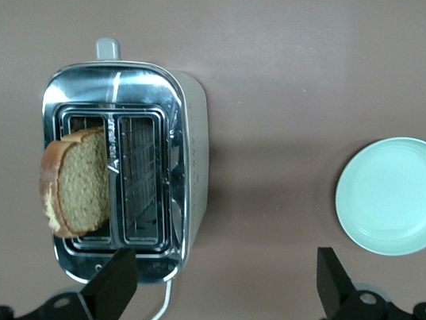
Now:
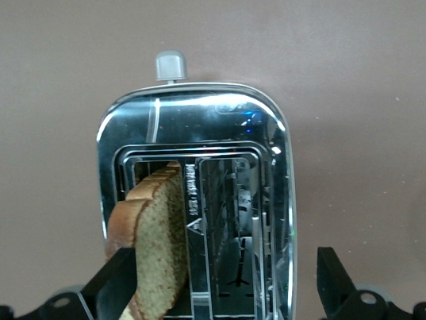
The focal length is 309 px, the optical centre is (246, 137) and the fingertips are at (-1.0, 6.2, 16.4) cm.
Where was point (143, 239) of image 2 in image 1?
[70, 168]
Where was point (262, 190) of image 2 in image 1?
[163, 142]
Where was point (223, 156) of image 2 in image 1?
[135, 114]
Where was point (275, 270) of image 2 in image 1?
[171, 202]
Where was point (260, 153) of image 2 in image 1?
[163, 114]
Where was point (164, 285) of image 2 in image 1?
[89, 210]
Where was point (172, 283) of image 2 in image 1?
[97, 211]
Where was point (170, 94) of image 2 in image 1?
[98, 67]
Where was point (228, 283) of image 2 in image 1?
[147, 221]
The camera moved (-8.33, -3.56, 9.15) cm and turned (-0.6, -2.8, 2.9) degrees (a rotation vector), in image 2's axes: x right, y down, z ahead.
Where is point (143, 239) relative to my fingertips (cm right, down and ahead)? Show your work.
Match in image 1: (70, 168)
Lens distortion: small
Corrected for the turn = (70, 168) rotated by (0.6, 2.8, -2.9) degrees = (91, 172)
Parallax in y = 172 - 239 = -67 px
Pixels from centre = 172 - 137 = 35 px
Depth = (focal length * move down - pixels from centre * move ahead) / parallax = (309 * (-3.56) - 35 * 9.15) / (-67) = (-1100.04 - 320.25) / (-67) = -1420.29 / (-67) = 21.2 cm
Right of the camera = (x - centre x) * depth / focal length = (143 - 246) * 21.2 / 309 = -7.1 cm
Down from the camera = (y - centre y) * depth / focal length = (239 - 137) * 21.2 / 309 = 7.0 cm
Offset = (right, down, depth) - fingertips = (-7.1, 7.0, 21.2) - (-1.0, 6.2, 16.4) = (-6.1, 0.8, 4.8) cm
Between the fingers? no
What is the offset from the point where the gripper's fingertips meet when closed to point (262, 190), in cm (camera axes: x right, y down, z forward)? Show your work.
Match in image 1: (163, 142)
Lens distortion: small
Corrected for the turn = (163, 142) rotated by (0.6, 2.8, -2.9) degrees = (179, 142)
Parallax in x = 179 - 262 = -83 px
Pixels from centre = 179 - 246 = -67 px
Depth = (focal length * move right - pixels from centre * move ahead) / parallax = (309 * (-8.33) - (-67) * 9.15) / (-83) = (-2573.97 - (-613.05)) / (-83) = -1960.92 / (-83) = 23.6 cm
Right of the camera = (x - centre x) * depth / focal length = (262 - 246) * 23.6 / 309 = 1.2 cm
Down from the camera = (y - centre y) * depth / focal length = (190 - 137) * 23.6 / 309 = 4.0 cm
Offset = (right, down, depth) - fingertips = (1.2, 4.0, 23.6) - (-1.0, 6.2, 16.4) = (2.2, -2.2, 7.2) cm
Between the fingers? no
